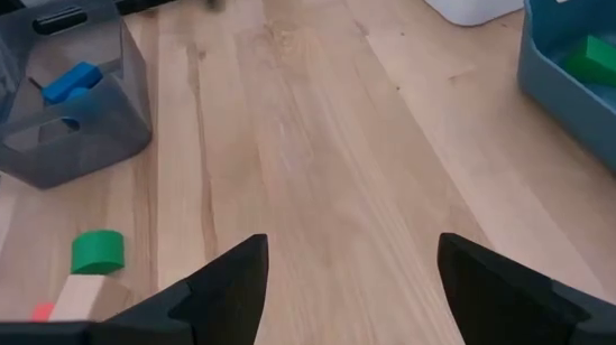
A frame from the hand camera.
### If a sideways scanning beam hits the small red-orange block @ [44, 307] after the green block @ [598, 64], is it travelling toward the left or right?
left

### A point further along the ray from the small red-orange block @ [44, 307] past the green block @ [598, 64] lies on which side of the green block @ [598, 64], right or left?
right

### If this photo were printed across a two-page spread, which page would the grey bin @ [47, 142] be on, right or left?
left

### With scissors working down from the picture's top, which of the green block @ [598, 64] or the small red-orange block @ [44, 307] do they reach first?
the green block

